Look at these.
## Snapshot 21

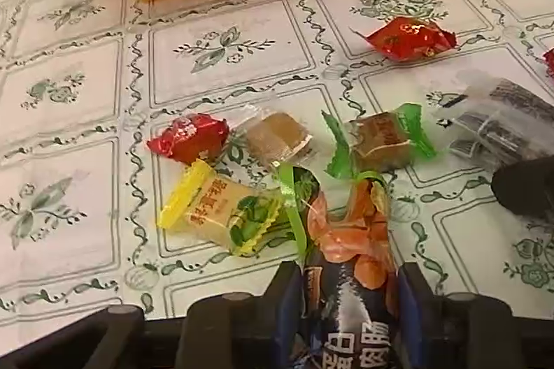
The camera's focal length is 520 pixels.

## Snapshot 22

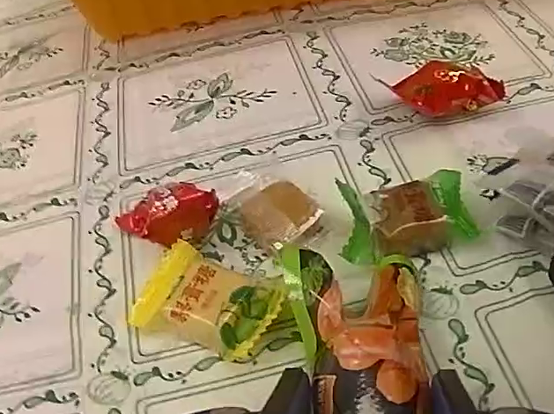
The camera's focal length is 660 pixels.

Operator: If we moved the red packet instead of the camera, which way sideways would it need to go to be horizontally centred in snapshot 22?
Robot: left
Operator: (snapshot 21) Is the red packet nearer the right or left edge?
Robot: right
